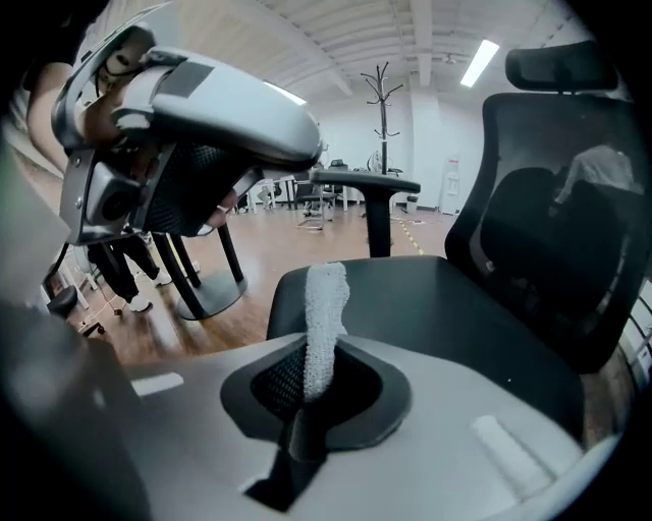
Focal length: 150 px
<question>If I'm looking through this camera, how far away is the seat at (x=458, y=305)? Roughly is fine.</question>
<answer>0.21 meters</answer>
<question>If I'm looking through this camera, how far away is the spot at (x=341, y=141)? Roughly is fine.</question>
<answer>3.06 meters</answer>
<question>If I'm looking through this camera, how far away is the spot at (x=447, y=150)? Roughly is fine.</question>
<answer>2.16 meters</answer>
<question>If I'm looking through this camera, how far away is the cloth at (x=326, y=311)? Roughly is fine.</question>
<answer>0.09 meters</answer>
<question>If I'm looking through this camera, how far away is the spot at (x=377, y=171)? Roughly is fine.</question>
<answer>2.40 meters</answer>
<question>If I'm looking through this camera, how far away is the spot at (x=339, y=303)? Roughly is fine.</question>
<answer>0.09 meters</answer>
